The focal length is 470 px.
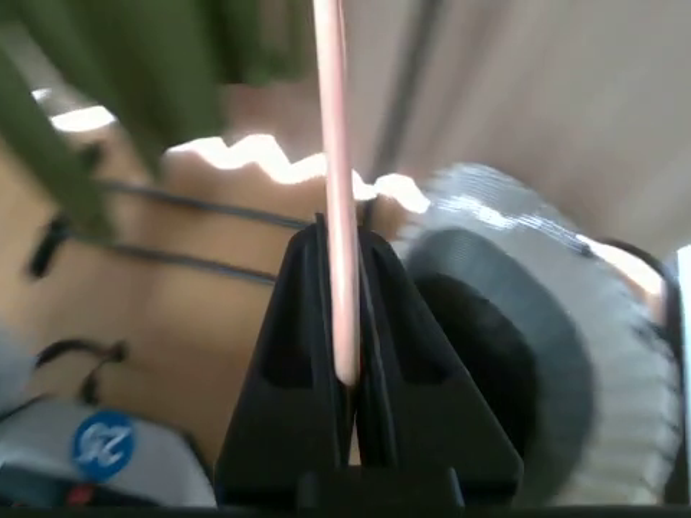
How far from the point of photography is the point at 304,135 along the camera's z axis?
1079mm

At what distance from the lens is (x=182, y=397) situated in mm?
949

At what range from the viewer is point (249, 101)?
996 mm

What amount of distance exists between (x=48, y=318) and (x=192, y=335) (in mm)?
320

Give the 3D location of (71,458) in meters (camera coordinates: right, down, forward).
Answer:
(-0.436, 0.318, 0.702)

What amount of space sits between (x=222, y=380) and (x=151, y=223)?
15.57 inches

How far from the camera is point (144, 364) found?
0.961 meters

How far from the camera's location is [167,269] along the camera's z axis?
3.376ft

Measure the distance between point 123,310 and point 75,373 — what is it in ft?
0.531

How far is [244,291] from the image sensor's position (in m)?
1.033

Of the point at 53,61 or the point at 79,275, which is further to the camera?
the point at 79,275

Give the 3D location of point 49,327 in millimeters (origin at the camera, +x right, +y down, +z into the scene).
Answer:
(-645, 149, 962)

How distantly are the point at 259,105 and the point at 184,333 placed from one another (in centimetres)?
51.9

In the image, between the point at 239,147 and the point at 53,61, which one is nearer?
the point at 53,61

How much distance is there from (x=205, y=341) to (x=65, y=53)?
618mm

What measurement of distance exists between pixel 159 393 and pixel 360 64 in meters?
0.768

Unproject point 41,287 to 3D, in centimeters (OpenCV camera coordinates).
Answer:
(-68.0, 6.3, 98.4)

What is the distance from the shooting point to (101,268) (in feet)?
3.324

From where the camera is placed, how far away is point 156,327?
988 mm

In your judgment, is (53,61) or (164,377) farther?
(164,377)

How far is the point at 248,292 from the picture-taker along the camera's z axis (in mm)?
1032
